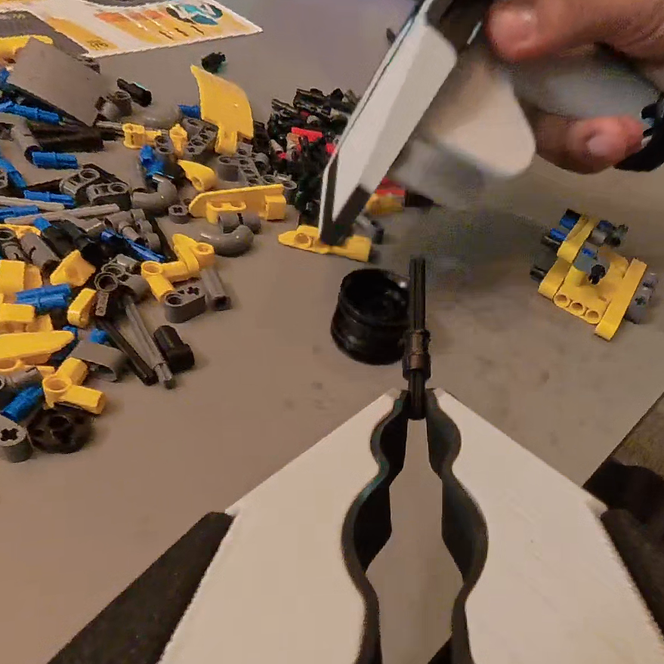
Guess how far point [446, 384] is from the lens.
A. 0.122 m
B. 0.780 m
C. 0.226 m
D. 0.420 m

C. 0.226 m

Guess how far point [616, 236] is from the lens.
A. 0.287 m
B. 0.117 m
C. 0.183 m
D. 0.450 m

A. 0.287 m

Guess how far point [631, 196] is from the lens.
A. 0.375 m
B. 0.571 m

A. 0.375 m

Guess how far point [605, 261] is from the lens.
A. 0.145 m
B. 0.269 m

B. 0.269 m

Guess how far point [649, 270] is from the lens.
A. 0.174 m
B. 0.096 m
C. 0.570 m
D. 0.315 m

D. 0.315 m

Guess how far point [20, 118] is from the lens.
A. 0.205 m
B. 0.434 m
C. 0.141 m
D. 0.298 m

D. 0.298 m

